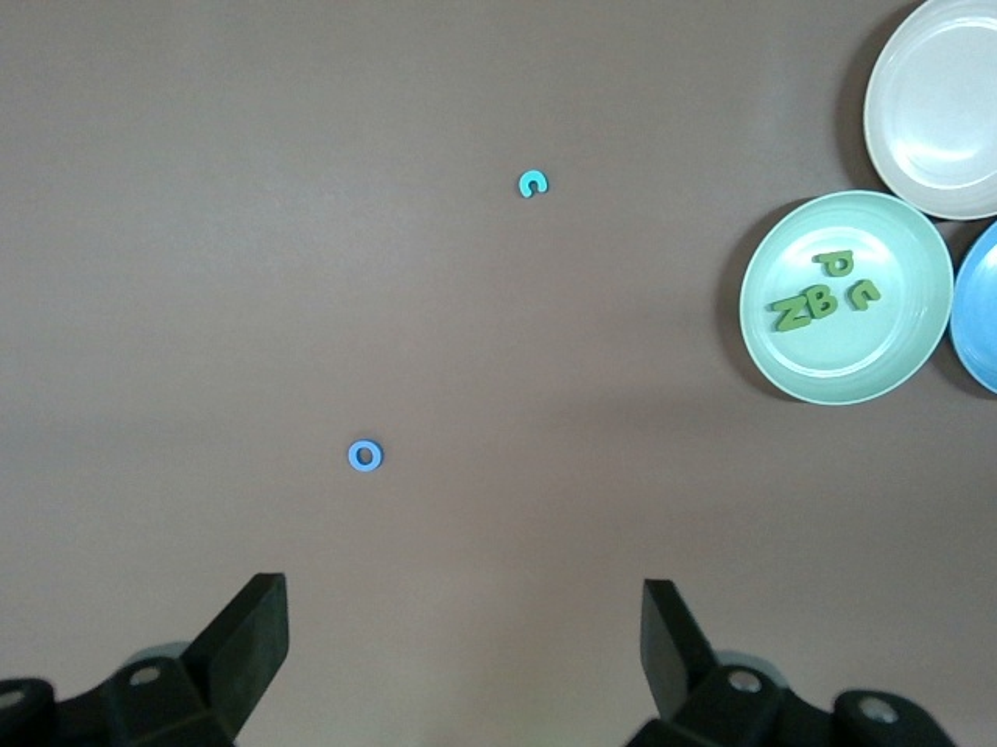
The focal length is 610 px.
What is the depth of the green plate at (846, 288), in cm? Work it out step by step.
Actual size ≈ 19.7 cm
Edge pixels: (846, 192), (846, 403)
Size in the image = 403 − 192 = 211 px
Depth = focal length × actual size / size in the image = 610 × 19.7 / 211 = 57.0 cm
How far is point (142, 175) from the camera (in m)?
0.558
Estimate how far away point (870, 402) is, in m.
0.600
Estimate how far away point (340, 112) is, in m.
0.549
